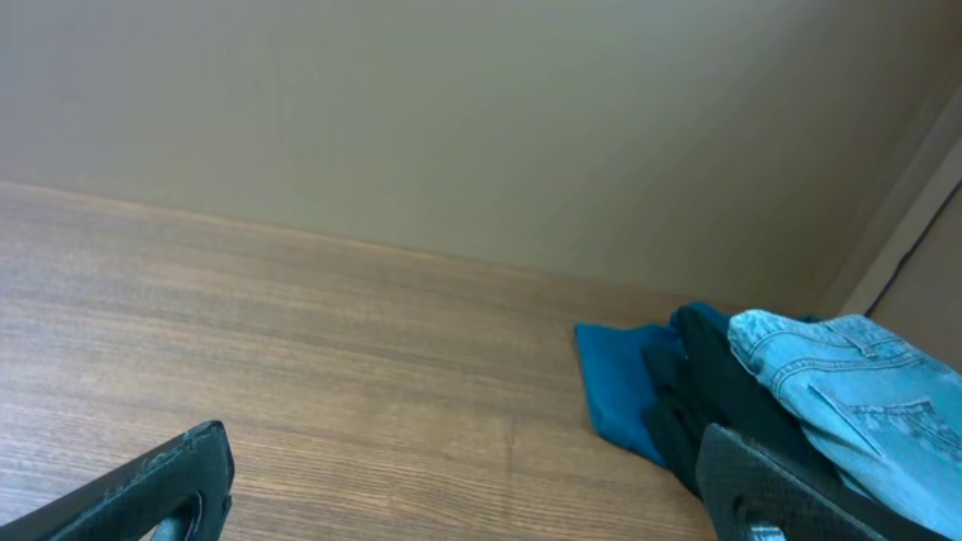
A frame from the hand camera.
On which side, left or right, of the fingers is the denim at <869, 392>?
right
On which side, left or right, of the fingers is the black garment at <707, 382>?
right
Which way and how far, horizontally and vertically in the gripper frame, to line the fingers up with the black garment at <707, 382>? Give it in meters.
0.181 m right / 0.170 m down
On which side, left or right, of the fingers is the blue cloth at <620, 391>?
right
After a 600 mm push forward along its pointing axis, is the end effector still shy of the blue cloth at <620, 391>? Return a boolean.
false
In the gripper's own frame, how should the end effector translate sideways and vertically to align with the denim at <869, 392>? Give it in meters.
0.316 m right / 0.182 m down
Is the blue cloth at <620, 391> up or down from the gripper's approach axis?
down
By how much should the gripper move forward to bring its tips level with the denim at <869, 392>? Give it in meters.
approx. 0.244 m
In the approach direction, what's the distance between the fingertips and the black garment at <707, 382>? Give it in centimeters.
approx. 24.2 cm
